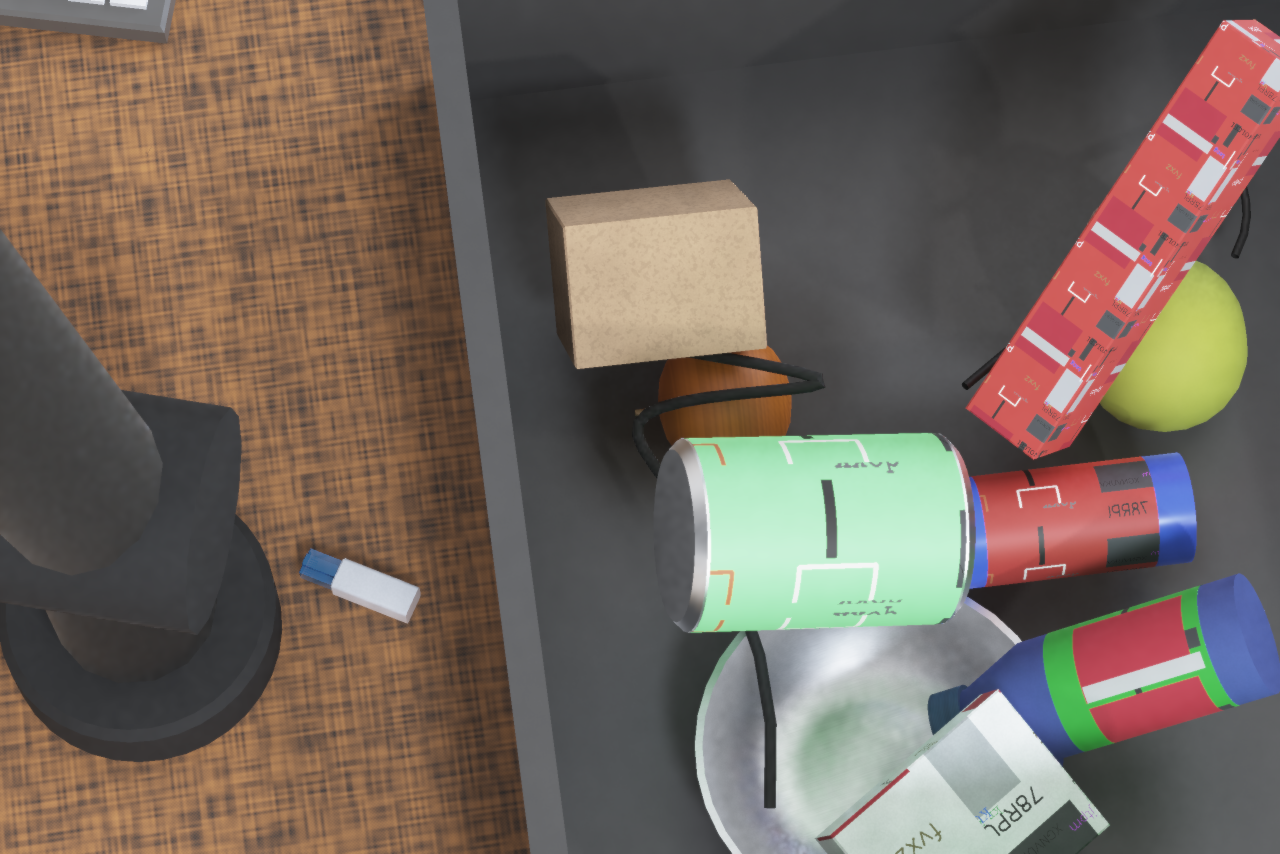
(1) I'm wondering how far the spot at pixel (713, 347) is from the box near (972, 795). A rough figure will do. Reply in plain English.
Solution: From the box near (972, 795) to the spot at pixel (713, 347) it is 0.2 metres.
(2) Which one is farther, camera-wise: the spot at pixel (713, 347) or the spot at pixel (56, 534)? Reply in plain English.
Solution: Ranking the spot at pixel (713, 347) and the spot at pixel (56, 534) by depth, the farther comes out as the spot at pixel (713, 347).
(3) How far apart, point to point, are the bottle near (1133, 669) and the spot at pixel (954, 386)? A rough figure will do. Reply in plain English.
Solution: The direct distance between the bottle near (1133, 669) and the spot at pixel (954, 386) works out to 0.2 metres.
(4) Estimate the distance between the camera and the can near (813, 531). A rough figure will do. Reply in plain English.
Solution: The can near (813, 531) lies at roughly 1.4 metres from the camera.
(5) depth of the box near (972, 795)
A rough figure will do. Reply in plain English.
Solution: The box near (972, 795) sits 1.4 metres from the camera.
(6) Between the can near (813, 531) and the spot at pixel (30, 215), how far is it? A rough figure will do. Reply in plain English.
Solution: The vector from the spot at pixel (30, 215) to the can near (813, 531) has a length of 0.4 metres.
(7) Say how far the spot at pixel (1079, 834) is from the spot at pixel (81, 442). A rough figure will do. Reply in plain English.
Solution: A string stretched from the spot at pixel (1079, 834) to the spot at pixel (81, 442) would measure 0.4 metres.
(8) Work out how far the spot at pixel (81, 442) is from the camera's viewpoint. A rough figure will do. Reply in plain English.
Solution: Judging by eye, the spot at pixel (81, 442) is 1.2 metres from the camera.
